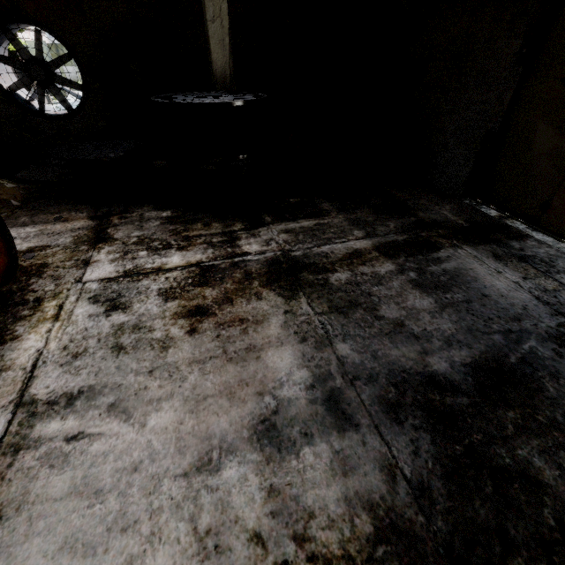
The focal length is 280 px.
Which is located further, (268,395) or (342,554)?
(268,395)

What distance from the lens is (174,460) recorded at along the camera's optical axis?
2.08 m

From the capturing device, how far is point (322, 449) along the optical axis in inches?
84.0

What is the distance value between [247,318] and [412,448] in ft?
6.39

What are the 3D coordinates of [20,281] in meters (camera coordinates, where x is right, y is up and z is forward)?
(-3.50, 0.02, 3.77)

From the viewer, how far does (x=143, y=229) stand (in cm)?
489

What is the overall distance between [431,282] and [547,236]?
2720 millimetres

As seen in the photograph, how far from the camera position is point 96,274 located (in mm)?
3893

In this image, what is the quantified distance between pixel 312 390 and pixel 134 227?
4.24 metres

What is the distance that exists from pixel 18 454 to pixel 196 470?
137cm

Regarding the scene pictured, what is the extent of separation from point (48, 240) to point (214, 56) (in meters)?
4.84

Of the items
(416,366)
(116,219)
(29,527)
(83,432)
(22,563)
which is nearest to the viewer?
(22,563)

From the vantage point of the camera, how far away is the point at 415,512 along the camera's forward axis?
1.84m

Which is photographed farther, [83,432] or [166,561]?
[83,432]

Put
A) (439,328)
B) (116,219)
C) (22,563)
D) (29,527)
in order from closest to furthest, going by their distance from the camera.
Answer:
(22,563), (29,527), (439,328), (116,219)

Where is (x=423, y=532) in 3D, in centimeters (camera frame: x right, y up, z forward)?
(88, -156, 176)

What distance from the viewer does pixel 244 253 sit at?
4.29 m

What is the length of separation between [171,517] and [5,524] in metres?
1.05

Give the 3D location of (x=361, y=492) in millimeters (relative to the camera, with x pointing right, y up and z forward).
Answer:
(538, -1429, 1925)

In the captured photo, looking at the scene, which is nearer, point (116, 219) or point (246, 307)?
point (246, 307)

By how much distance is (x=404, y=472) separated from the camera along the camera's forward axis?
79.3 inches

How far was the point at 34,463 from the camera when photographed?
2064 mm

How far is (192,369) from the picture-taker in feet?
8.82
